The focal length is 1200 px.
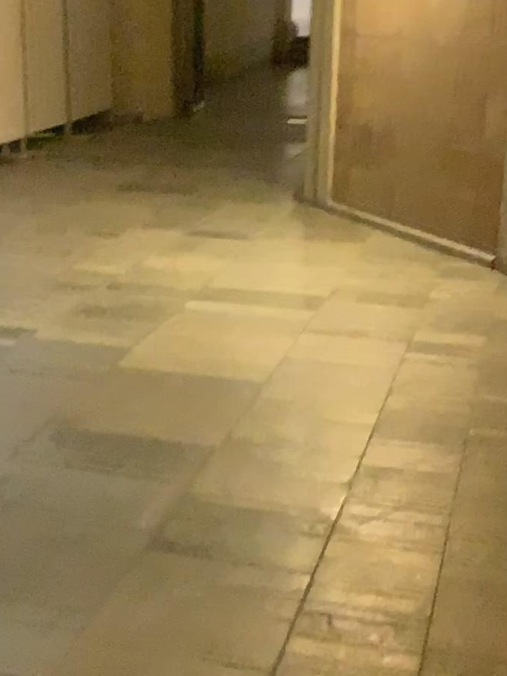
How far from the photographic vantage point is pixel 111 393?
4.20m

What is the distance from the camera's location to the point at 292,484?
3.53 m

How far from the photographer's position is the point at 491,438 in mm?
3917

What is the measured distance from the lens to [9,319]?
16.2 ft

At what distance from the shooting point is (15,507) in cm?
331

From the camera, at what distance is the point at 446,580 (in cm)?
299

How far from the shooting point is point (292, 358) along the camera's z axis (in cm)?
462

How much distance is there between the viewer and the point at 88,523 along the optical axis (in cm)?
323
